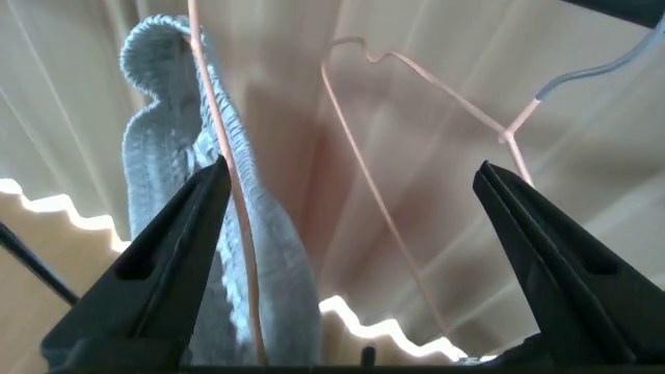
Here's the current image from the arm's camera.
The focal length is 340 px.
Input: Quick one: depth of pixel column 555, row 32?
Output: ~38.5 cm
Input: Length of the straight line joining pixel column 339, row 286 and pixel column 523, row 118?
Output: ~75.8 cm
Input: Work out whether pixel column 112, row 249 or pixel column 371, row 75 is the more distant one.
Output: Pixel column 112, row 249
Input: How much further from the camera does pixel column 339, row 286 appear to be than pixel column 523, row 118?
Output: ~58.6 cm
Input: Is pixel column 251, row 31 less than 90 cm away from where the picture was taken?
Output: Yes
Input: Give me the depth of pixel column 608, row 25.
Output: ~36.9 cm
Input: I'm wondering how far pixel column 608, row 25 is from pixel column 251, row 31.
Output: ~41.6 cm
